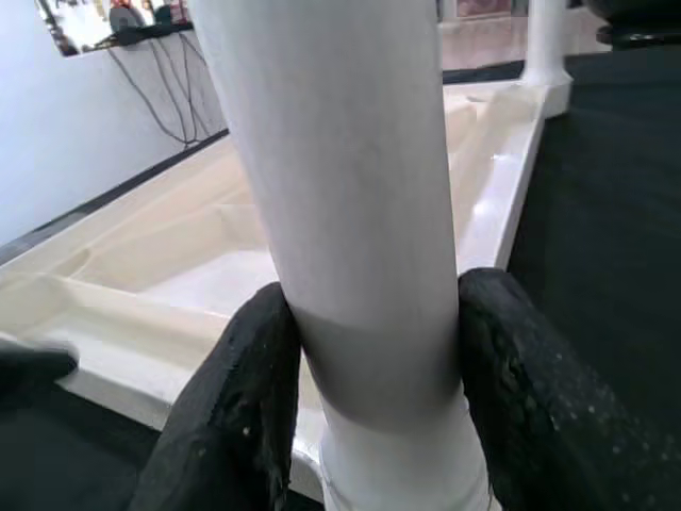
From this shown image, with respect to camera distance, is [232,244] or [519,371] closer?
[519,371]

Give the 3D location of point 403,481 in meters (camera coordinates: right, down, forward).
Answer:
(0.013, 0.049, 0.091)

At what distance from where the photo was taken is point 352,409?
87mm

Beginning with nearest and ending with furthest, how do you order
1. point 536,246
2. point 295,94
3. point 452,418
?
1. point 295,94
2. point 452,418
3. point 536,246

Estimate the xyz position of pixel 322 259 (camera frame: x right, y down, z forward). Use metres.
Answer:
(-0.003, 0.001, 0.070)

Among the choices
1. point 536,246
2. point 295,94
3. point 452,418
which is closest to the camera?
point 295,94

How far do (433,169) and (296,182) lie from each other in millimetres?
22

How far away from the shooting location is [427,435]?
0.283 feet

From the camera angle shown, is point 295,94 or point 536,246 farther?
point 536,246

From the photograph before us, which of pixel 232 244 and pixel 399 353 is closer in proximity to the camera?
pixel 399 353

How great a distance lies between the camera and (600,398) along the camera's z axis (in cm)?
5.8

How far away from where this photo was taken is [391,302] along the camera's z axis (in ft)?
0.236

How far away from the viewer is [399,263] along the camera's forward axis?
0.228 feet

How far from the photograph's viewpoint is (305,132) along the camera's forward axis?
62 millimetres

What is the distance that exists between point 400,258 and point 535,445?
0.033 meters

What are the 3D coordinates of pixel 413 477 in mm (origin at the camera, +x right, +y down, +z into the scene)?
(15, 47, 90)

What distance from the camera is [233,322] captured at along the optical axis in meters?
0.080

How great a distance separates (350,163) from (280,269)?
2.7cm

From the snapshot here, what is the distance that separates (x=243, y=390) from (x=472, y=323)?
4.1 centimetres

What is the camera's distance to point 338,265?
0.070m

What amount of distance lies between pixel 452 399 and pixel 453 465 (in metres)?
0.017

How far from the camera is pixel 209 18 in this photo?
0.198ft
